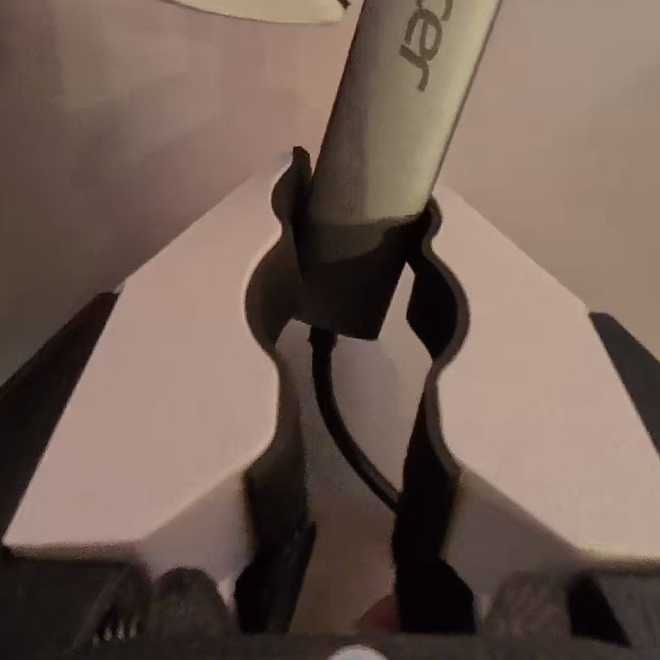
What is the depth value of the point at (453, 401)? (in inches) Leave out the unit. 3.1
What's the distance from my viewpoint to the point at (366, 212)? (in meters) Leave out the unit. 0.113
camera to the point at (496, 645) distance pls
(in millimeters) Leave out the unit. 56
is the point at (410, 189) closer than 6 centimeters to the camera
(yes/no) no
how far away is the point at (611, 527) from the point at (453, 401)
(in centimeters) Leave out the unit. 2.1
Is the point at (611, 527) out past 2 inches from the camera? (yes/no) yes
